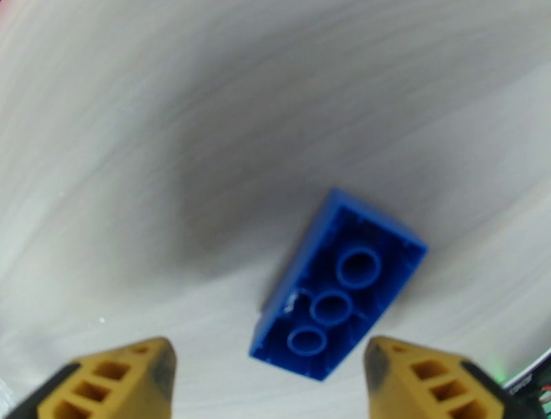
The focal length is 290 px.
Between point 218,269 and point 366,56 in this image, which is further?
point 218,269

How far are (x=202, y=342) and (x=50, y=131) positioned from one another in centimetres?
12.5

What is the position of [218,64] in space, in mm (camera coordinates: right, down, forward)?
(-18, -49, 85)

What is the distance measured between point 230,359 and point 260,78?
12.1 centimetres

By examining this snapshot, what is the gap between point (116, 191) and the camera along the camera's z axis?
0.104 metres

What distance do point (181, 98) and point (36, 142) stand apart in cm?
9.0

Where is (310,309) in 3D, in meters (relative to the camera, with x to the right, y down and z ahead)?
(0.012, 0.029, 0.083)

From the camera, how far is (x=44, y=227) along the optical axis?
0.117 m

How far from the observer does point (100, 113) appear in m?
0.095

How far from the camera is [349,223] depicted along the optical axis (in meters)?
0.082

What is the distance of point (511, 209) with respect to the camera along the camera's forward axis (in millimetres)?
86

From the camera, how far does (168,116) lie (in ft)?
0.303

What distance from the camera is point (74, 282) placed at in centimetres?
12.5

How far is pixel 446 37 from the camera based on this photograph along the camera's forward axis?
7.1 centimetres

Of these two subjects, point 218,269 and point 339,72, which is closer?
point 339,72

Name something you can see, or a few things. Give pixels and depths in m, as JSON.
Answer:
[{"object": "blue brick", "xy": [337, 287], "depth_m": 0.081}]

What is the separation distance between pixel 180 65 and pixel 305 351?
0.107 metres
